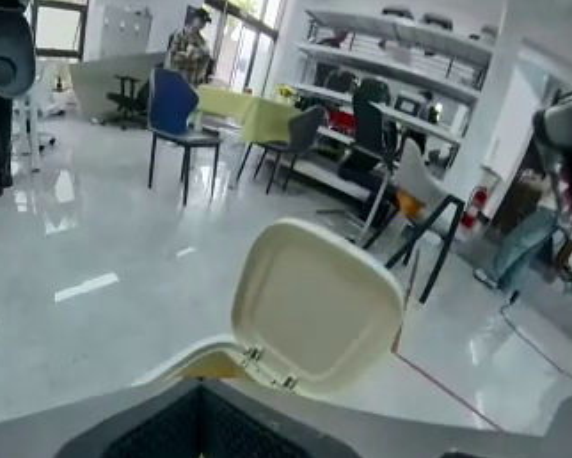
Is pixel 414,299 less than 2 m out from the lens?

Yes.

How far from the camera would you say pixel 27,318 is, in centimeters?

56.1 cm.

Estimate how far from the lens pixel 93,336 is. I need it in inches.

25.2 in.

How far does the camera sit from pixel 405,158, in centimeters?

157.2 cm.

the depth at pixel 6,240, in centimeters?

77.2 cm.

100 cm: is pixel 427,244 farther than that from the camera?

Yes.

